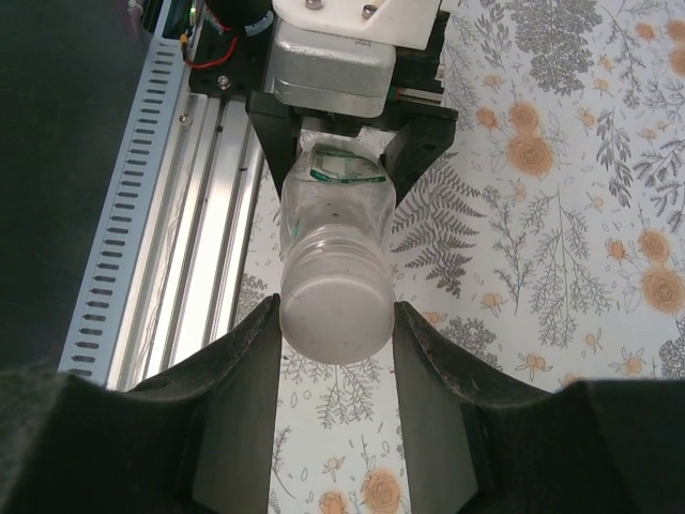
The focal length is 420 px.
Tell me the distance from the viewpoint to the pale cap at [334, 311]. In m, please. 0.138 m.
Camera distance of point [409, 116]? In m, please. 0.203 m.
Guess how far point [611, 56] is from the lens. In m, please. 0.447 m.
